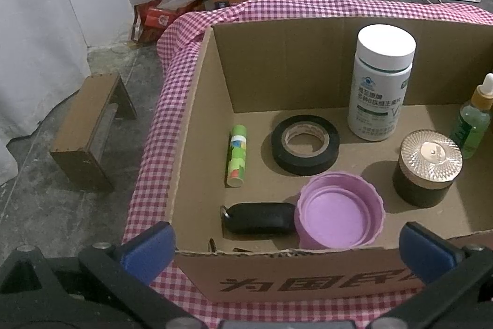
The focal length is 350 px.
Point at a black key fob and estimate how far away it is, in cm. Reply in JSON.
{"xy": [257, 218], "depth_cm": 29.7}
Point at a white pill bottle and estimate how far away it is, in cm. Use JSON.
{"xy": [381, 83], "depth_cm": 30.6}
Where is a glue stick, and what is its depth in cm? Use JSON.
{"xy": [236, 154], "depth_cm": 34.0}
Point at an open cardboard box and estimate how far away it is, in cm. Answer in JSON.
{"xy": [200, 124], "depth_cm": 25.9}
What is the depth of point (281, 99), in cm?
38.0
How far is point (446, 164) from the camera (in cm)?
29.3
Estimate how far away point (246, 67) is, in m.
0.348
